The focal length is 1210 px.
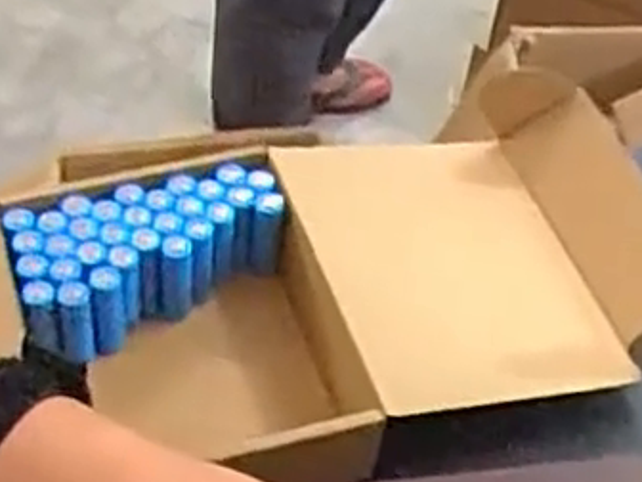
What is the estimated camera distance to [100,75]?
1.800m

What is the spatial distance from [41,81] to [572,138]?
1.269 m

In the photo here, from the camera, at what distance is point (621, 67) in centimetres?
123.7

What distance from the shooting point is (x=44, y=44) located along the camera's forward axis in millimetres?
1817

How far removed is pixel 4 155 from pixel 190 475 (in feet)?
4.814

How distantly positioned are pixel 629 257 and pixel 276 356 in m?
0.175

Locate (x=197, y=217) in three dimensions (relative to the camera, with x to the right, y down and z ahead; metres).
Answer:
(-0.058, -0.011, 0.574)

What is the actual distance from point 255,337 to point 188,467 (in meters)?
0.252

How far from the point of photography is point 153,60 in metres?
1.805

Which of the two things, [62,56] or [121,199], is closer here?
[121,199]

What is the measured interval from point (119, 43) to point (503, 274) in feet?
4.357

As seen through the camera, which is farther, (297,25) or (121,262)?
(297,25)

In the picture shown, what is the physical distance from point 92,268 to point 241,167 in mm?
94

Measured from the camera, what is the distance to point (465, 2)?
186.7cm

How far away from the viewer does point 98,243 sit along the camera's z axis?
1.821 feet

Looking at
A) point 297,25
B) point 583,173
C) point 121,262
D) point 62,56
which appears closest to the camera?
point 121,262

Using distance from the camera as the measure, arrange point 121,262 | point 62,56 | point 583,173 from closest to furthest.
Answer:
point 121,262 < point 583,173 < point 62,56

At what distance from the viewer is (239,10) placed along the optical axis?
131.1 centimetres

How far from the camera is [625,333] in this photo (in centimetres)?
55.8

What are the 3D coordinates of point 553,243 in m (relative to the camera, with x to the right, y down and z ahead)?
(0.115, 0.001, 0.602)

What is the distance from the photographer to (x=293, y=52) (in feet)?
4.382

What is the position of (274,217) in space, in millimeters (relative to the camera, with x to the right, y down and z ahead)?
(-22, -11, 581)

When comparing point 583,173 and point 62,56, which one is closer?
point 583,173
